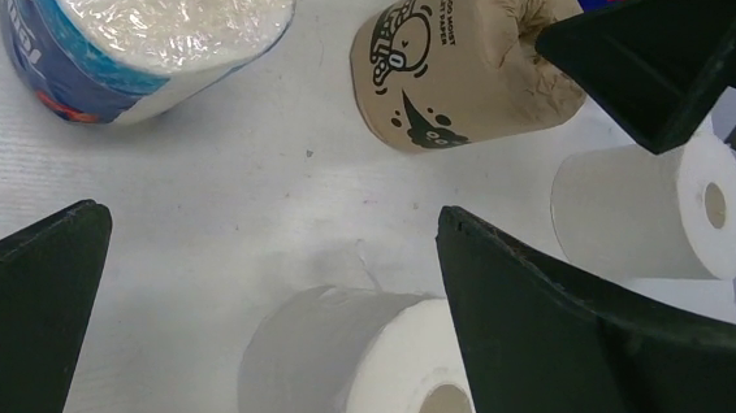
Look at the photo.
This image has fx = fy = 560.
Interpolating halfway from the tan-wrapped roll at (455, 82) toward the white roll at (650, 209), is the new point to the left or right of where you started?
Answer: right
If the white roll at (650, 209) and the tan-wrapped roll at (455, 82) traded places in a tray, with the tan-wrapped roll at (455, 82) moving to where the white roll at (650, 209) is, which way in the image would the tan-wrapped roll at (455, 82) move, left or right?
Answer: right
